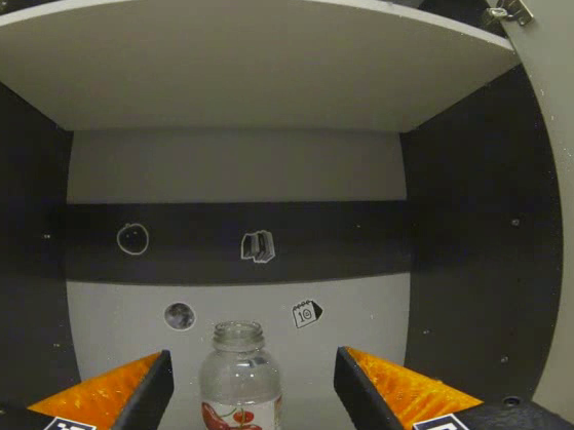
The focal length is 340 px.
<question>For this image, is the camera closer to the spot at pixel (284,68) or not, when compared with the spot at pixel (284,130)? True or false?</question>
<answer>True</answer>
<question>Can you measure the spot at pixel (285,190) to the spot at pixel (513,362)?</question>
<answer>13.7 inches</answer>
<question>How far off is the spot at pixel (356,304) from whoever took this picture?</question>
<answer>17.0 inches</answer>
<question>What is the distance between the camera and the spot at pixel (513,362)?</question>
<answer>8.8 inches</answer>
<question>how far away is the spot at pixel (415,109) from the camera in this shot</question>
<answer>14.2 inches</answer>
<question>From the viewpoint of this shot, is the spot at pixel (285,190) under 40 inches away? True or false?</question>
<answer>True</answer>
<question>Depth reading at the spot at pixel (52,59)?</question>
<answer>7.5 inches</answer>
<question>Taking depth into account, what's the distance between the spot at pixel (284,130) and the spot at pixel (415,109)?</question>
<answer>6.7 inches</answer>
